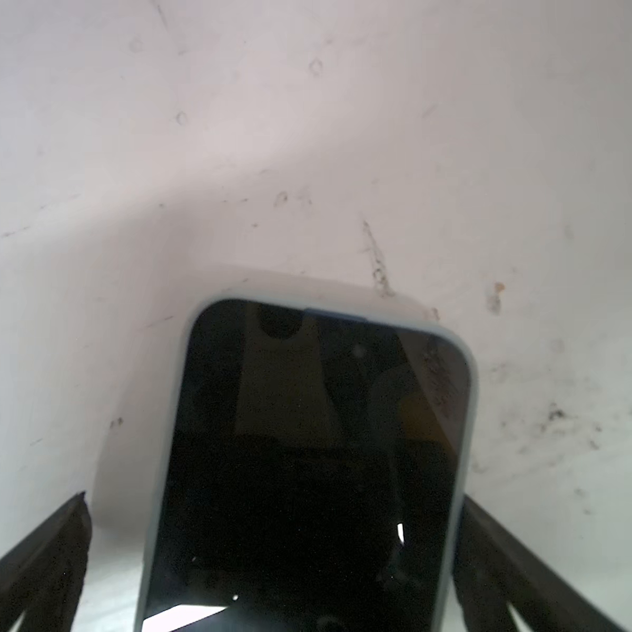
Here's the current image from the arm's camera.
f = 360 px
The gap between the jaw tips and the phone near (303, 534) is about 10mm.
